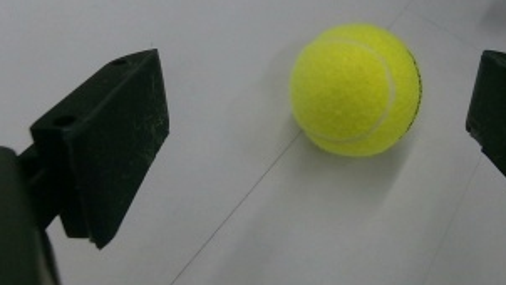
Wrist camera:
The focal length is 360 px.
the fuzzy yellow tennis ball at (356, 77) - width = 6.0 centimetres
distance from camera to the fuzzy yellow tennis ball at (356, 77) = 15.5 centimetres
